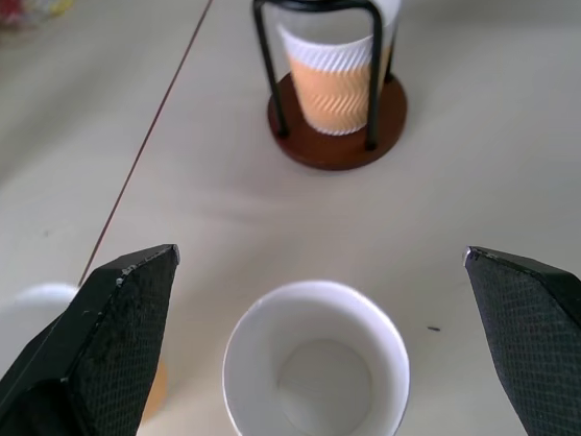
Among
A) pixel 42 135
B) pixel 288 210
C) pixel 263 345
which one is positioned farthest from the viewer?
pixel 42 135

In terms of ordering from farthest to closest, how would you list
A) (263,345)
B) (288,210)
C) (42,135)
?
(42,135) > (288,210) > (263,345)

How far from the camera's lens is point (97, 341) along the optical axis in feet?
0.20

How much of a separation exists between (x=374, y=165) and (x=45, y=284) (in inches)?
9.56

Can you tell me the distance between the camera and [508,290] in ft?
0.27

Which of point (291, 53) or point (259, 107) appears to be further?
point (259, 107)

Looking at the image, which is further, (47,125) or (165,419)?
(47,125)

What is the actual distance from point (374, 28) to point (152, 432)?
0.25m

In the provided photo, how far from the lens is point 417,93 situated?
0.30 metres

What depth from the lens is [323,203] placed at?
278mm

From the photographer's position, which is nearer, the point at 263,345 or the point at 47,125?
the point at 263,345

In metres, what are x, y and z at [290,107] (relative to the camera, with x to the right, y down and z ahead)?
(0.000, -0.081, 0.304)

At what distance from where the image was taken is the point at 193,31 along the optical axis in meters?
0.37

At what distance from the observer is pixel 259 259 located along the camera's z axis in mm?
266

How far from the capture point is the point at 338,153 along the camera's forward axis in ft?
0.93

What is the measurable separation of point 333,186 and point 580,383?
0.738ft

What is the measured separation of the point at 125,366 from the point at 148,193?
247mm

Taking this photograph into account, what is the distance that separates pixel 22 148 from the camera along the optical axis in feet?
1.09

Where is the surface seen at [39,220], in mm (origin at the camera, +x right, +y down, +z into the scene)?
(-189, 2, 302)

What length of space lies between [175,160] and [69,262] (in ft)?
0.34

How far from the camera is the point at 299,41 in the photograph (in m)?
0.23

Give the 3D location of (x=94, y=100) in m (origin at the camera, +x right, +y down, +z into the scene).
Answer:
(-0.167, -0.100, 0.346)

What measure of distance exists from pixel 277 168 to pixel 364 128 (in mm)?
66
